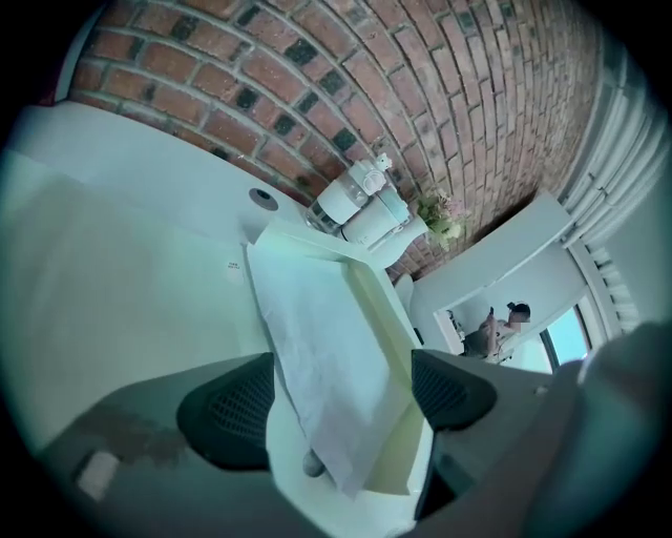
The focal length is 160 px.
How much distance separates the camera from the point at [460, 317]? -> 153.6 centimeters.
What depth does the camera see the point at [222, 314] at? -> 11.1 centimeters.
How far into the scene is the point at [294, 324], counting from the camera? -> 16.0 centimeters.
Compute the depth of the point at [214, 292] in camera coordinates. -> 11.5 centimeters.
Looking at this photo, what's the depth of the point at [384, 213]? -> 32.4 centimeters.
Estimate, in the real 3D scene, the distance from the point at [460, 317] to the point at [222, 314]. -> 211.5 centimeters.
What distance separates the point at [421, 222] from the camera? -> 39.7 centimeters.
